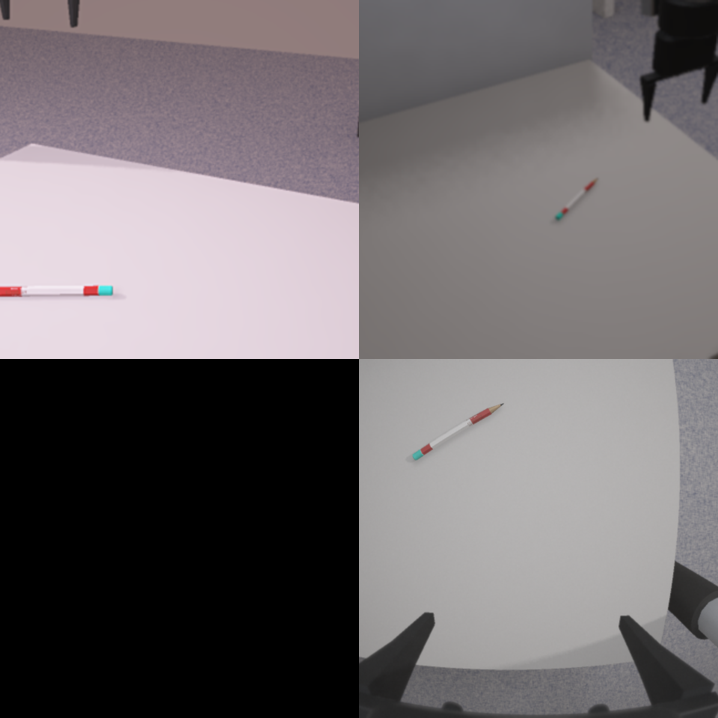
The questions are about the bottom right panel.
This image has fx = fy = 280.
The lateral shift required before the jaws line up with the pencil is 0.091m to the left.
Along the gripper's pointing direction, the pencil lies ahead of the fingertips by 0.228m.
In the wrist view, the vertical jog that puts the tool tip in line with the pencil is 0.123m up.
